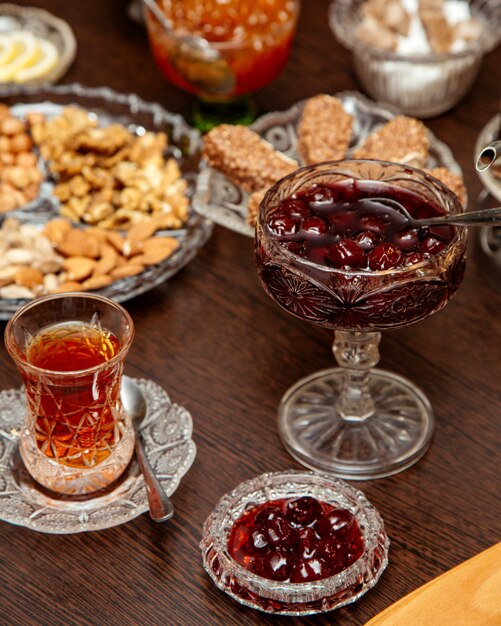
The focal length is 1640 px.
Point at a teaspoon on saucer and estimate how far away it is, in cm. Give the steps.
Pixel: (146, 469)
Edge pixels: (125, 376), (162, 521)
Span in the image = sqrt((162 - 125)^2 + (521 - 376)^2) = 150 px
Real span: about 7.3 cm
Distance from the camera = focal length * real span / span in the image = 1640 * 7.3 / 150 = 79.8 cm
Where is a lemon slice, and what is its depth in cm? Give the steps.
Pixel: (38, 62)
Edge pixels: (17, 82), (55, 46)
Span in the image = sqrt((55 - 17)^2 + (82 - 46)^2) = 52 px
Real span: about 3.6 cm
Distance from the camera = focal length * real span / span in the image = 1640 * 3.6 / 52 = 113.5 cm
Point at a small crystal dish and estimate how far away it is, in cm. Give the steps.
Pixel: (294, 590)
Edge pixels: (200, 544), (386, 548)
Span in the image = sqrt((386 - 200)^2 + (548 - 544)^2) = 186 px
Real span: about 8.6 cm
Distance from the camera = focal length * real span / span in the image = 1640 * 8.6 / 186 = 75.8 cm
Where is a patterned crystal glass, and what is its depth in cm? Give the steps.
Pixel: (358, 314)
Edge pixels: (355, 476), (361, 161)
Span in the image = sqrt((361 - 355)^2 + (476 - 161)^2) = 315 px
Real span: about 16.0 cm
Distance from the camera = focal length * real span / span in the image = 1640 * 16.0 / 315 = 83.3 cm
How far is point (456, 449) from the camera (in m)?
0.842
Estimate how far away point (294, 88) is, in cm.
112.5
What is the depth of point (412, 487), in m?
0.821
